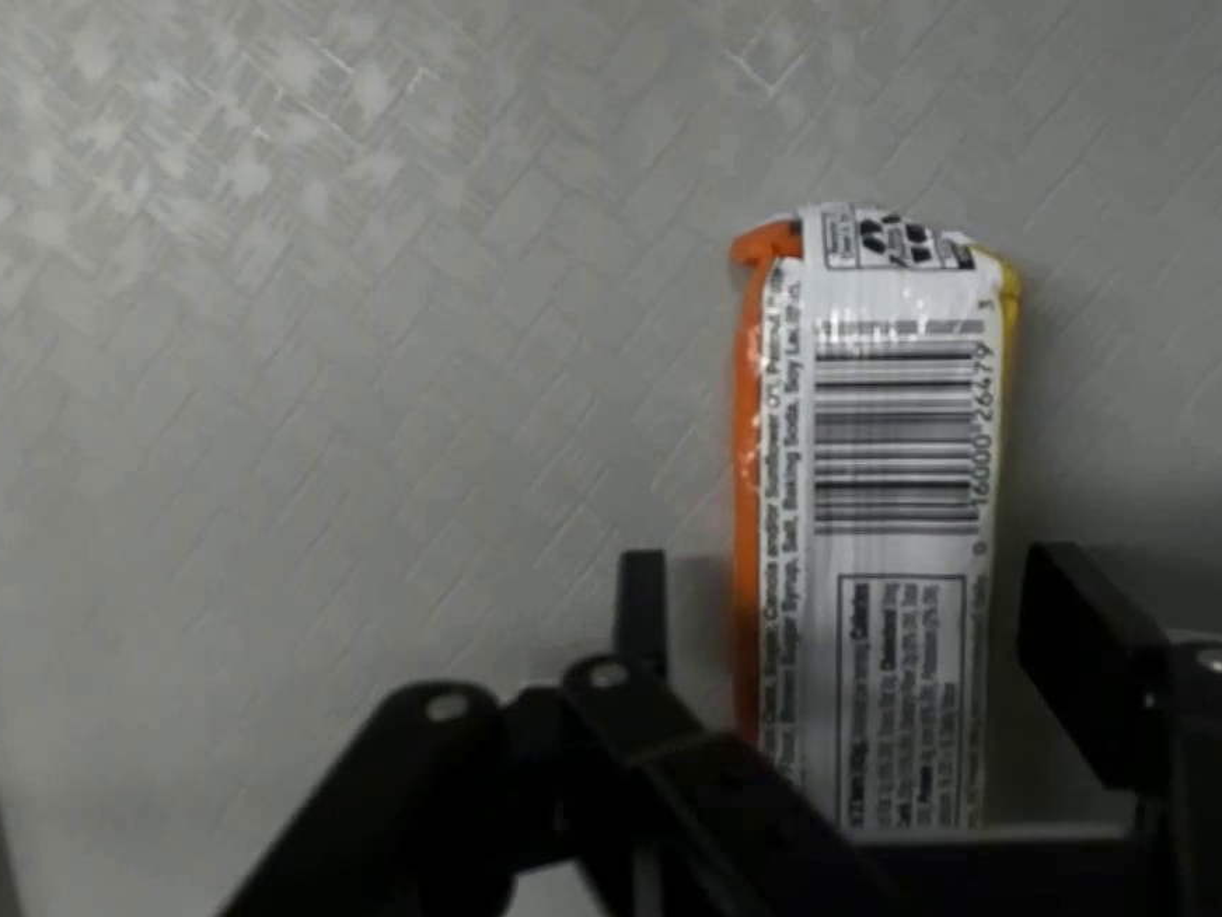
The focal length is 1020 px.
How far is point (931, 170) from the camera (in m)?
0.172
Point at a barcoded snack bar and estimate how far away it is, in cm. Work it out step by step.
Position in the image: (873, 341)
Edge pixels: (736, 522), (994, 522)
Apparent span = 994 - 736 = 258 px
Actual span ≈ 3.9 cm
Depth = focal length · actual span / apparent span = 1020 · 3.9 / 258 = 15.4 cm
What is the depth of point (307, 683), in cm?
18.9
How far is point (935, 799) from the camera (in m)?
0.159
